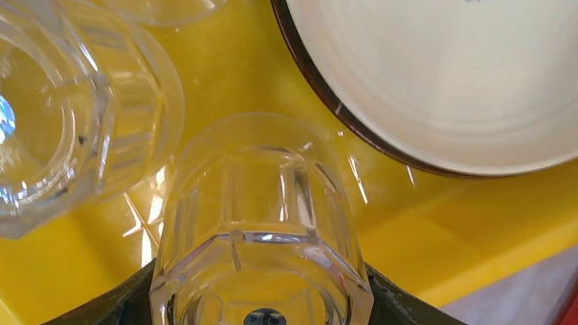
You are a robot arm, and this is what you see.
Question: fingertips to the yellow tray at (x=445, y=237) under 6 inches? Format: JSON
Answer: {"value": true}

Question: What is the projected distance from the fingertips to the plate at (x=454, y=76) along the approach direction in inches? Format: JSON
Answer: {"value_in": 3.1}

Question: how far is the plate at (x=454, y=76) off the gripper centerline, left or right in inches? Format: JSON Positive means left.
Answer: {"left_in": -3.5}

